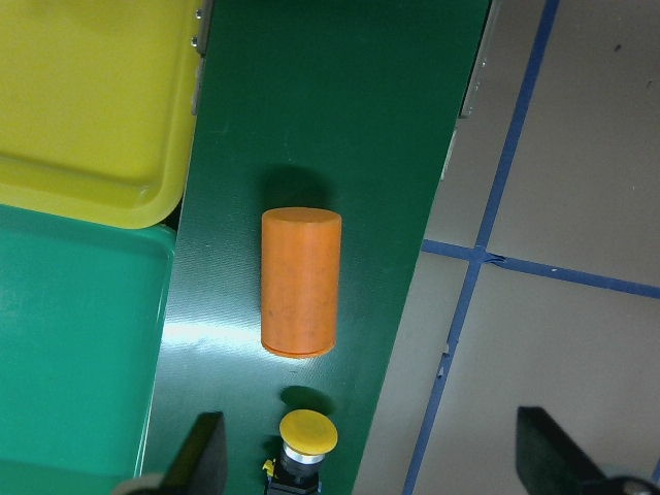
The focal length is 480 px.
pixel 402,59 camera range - 277mm
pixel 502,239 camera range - 390mm
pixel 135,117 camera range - 333mm
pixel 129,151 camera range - 338mm
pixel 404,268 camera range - 308mm
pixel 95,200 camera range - 320mm
